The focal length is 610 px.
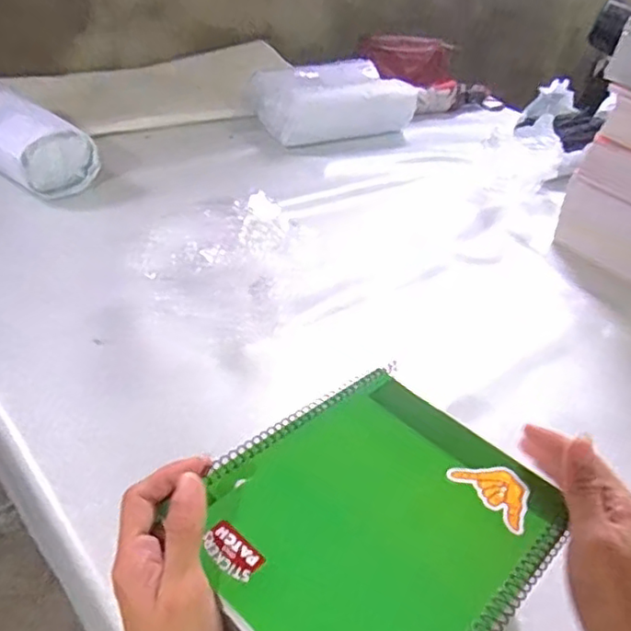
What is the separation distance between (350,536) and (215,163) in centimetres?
71.5

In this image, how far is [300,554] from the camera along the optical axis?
39.8 cm

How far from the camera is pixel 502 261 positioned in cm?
81.3

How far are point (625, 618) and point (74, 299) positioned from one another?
0.579 m

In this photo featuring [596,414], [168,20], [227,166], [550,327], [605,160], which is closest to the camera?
[596,414]

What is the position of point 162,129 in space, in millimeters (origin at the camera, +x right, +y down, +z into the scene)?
(-274, -333, 1100)

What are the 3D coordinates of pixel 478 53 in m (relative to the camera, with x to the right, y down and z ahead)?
(0.459, -0.735, 1.726)

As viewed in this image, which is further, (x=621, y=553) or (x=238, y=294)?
(x=238, y=294)

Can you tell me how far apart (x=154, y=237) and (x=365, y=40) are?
0.880m

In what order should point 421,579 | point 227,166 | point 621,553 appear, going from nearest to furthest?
point 621,553
point 421,579
point 227,166

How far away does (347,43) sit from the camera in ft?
5.082

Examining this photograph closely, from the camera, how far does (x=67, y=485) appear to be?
496 mm

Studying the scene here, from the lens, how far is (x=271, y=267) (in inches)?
22.01

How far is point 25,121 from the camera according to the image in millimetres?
818

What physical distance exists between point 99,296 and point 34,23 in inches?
28.95

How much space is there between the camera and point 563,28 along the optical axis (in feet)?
6.838

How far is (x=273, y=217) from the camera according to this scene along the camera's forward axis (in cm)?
56.7

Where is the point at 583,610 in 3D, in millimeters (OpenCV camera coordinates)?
(141, 155, 324)

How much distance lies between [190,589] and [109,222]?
0.612m

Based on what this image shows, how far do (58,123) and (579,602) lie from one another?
2.704ft

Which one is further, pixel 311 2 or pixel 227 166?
pixel 311 2

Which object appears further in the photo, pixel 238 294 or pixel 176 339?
pixel 176 339

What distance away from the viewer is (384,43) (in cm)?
133.6
